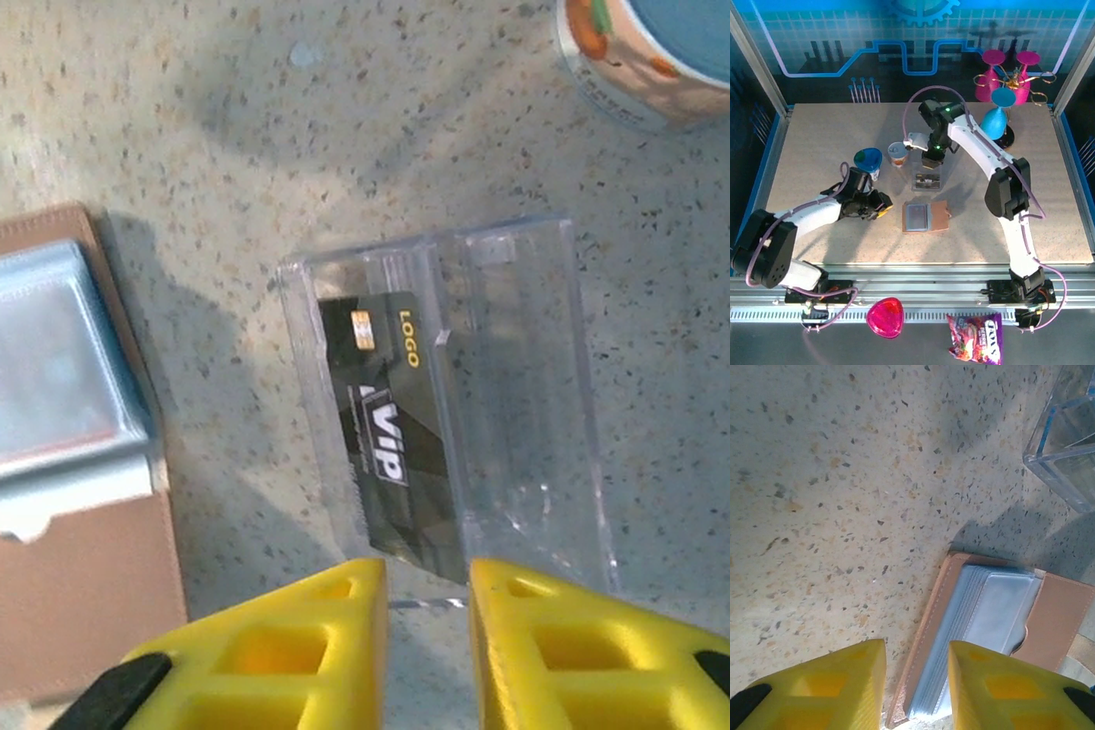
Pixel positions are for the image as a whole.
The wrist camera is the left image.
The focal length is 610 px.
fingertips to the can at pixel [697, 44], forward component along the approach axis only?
3.2in

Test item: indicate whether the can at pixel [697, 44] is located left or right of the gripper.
right

